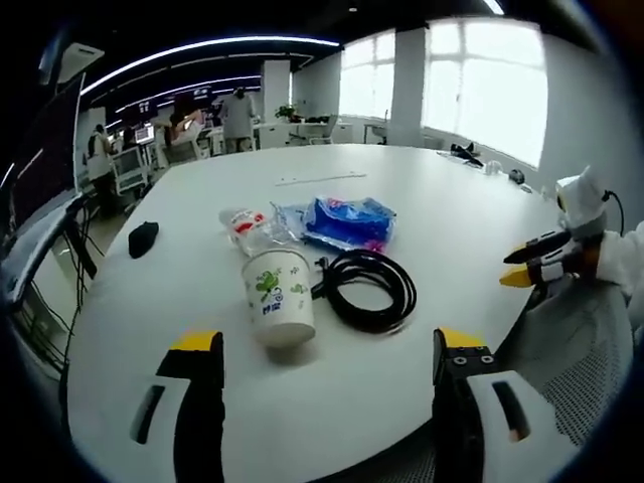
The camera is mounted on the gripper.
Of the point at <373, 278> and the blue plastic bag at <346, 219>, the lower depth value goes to the point at <373, 278>.
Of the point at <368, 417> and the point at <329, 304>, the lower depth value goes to the point at <368, 417>.
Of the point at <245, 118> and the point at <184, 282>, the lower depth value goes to the point at <184, 282>.
